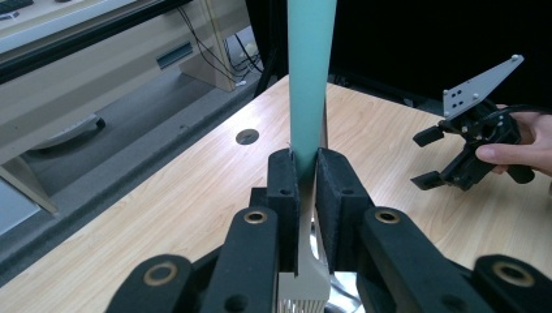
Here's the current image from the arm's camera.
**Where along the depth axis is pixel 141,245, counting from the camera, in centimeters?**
44.5 cm.

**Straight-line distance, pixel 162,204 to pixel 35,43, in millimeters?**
1038 mm.

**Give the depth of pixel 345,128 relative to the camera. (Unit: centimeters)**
56.5 cm.

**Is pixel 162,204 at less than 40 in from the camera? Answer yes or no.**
Yes.

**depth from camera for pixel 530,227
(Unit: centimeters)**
37.1 cm.

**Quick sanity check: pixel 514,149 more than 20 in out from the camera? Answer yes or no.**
No.

